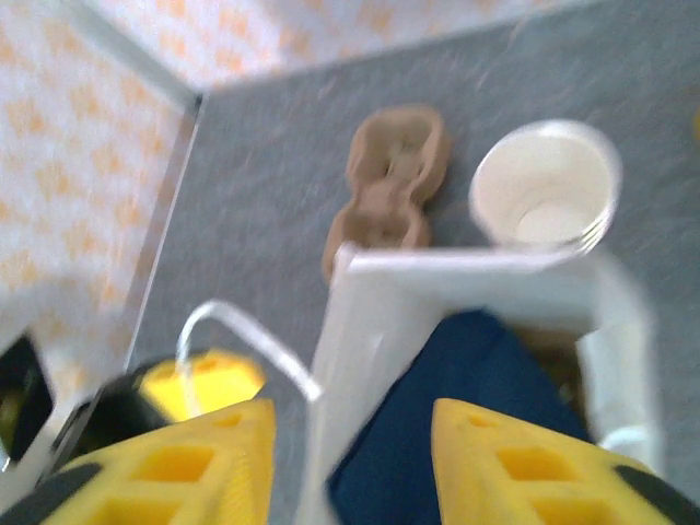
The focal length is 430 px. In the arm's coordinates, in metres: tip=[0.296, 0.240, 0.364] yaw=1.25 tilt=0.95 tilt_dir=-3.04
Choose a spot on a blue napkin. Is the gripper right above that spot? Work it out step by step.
Blue napkin: at (473, 360)
Spot straight below the gripper: (550, 428)
Error right in the image ≈ -0.034 m
Error up in the image ≈ 0.048 m
Image right, in the arm's axes = (cos(yaw), sin(yaw)) = (cos(1.25), sin(1.25)) = (0.315, 0.949)
Image up, in the arm's axes = (-sin(yaw), cos(yaw)) = (-0.949, 0.315)
Move = error right × image right + error up × image up = -0.034 × (0.315, 0.949) + 0.048 × (-0.949, 0.315) = (-0.056, -0.017) m
Goal = tip + move = (0.296, 0.240) + (-0.056, -0.017) = (0.240, 0.223) m
Distance to move = √((-0.056)² + (-0.017)²) = 0.059 m
Lined up (within 0.02 m)? 0.059 ≥ 0.02, so no
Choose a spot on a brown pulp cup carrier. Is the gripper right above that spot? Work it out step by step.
Brown pulp cup carrier: at (399, 150)
Spot straight below the gripper: (550, 428)
Error right in the image ≈ -0.113 m
Error up in the image ≈ 0.307 m
Image right, in the arm's axes = (cos(yaw), sin(yaw)) = (cos(1.25), sin(1.25)) = (0.315, 0.949)
Image up, in the arm's axes = (-sin(yaw), cos(yaw)) = (-0.949, 0.315)
Move = error right × image right + error up × image up = -0.113 × (0.315, 0.949) + 0.307 × (-0.949, 0.315) = (-0.327, -0.011) m
Goal = tip + move = (0.296, 0.240) + (-0.327, -0.011) = (-0.031, 0.229) m
Distance to move = √((-0.327)² + (-0.011)²) = 0.327 m
Lined up (within 0.02 m)? 0.327 ≥ 0.02, so no
